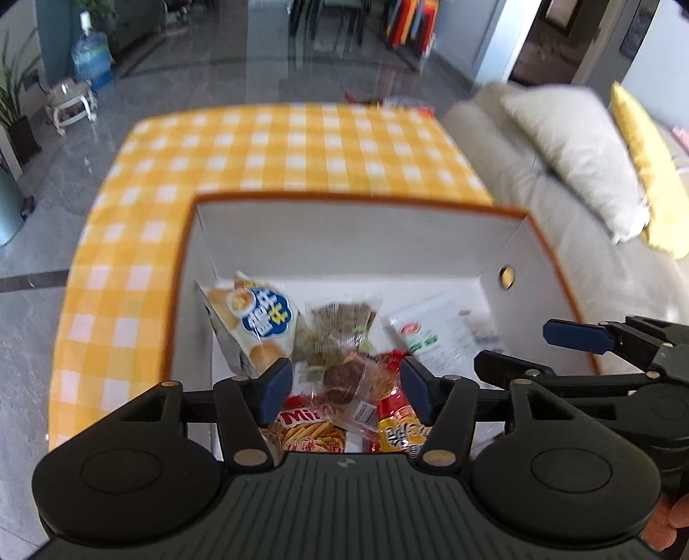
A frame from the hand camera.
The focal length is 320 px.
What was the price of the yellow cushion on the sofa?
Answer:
The photo cannot show its price.
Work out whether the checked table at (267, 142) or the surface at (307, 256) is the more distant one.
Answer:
The checked table at (267, 142).
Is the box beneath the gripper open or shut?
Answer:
Open
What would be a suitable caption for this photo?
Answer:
Gripper above a box of packaged snacks
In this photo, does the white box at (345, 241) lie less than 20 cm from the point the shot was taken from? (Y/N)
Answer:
N.
